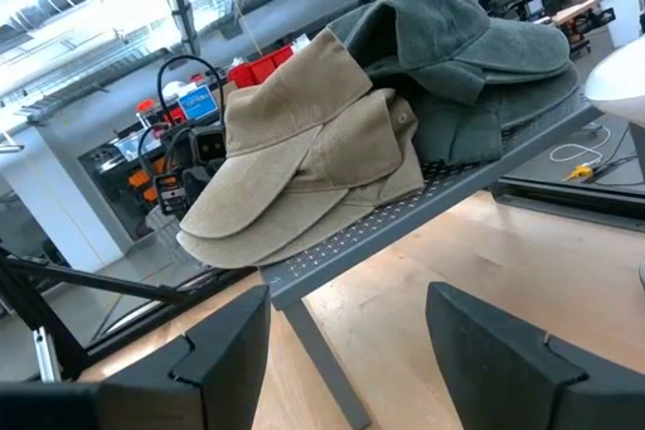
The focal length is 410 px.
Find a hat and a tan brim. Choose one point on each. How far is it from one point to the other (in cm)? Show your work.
Hat: pixel (354, 156), depth ≈ 31.5 cm
Tan brim: pixel (251, 178), depth ≈ 33.3 cm
Offset in the image plane ≈ 8.3 cm
Depth offset = 33.3 - 31.5 = 1.8 cm
Straight-line distance = sqrt(offset in the image plane^2 + depth offset^2) = sqrt(8.3^2 + 1.8^2) = 8.5 cm
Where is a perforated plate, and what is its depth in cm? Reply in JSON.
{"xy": [301, 273], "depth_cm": 29.2}
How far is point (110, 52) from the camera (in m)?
4.075
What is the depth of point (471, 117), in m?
0.319
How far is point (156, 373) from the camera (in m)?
0.060
